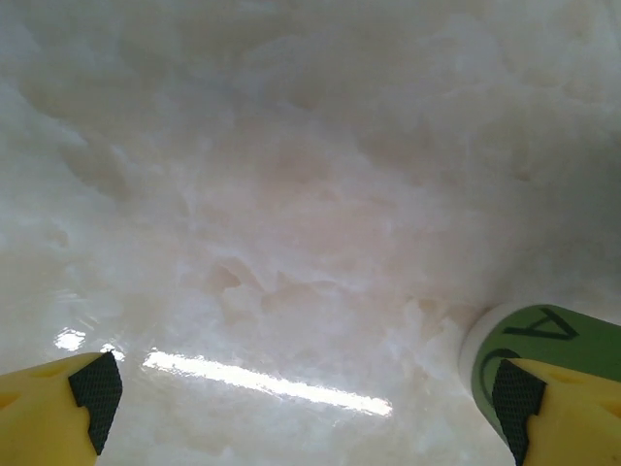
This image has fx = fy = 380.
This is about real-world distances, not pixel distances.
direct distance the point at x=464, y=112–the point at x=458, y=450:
7 inches
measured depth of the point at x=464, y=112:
7 inches
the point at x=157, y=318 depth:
6 inches
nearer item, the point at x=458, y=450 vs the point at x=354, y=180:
the point at x=354, y=180
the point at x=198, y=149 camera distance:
6 inches
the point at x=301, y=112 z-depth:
6 inches
